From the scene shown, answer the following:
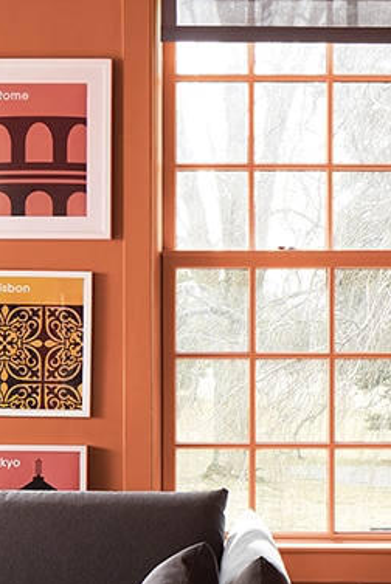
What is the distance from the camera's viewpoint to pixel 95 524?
4182 mm

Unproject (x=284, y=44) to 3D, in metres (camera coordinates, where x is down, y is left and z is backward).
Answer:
(-1.01, -0.36, -5.17)

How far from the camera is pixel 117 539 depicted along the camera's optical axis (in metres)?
4.16

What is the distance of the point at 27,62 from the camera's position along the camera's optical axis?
4.98 metres

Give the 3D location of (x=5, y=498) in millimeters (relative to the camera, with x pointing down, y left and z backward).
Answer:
(705, 648, -4254)

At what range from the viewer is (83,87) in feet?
16.4

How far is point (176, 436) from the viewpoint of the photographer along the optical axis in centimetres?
508

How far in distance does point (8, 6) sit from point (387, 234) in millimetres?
1778

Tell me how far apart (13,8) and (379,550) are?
2.59m

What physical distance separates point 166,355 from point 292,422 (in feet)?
1.89

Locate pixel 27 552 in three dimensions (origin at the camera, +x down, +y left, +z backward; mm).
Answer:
(867, 559, -4143)

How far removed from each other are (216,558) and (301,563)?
0.95 metres

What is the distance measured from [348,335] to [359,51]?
115cm

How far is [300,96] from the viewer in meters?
5.17

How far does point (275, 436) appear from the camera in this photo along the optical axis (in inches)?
201

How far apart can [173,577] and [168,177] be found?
6.44 feet

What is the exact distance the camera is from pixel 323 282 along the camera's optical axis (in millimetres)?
5152

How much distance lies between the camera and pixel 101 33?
5.02m
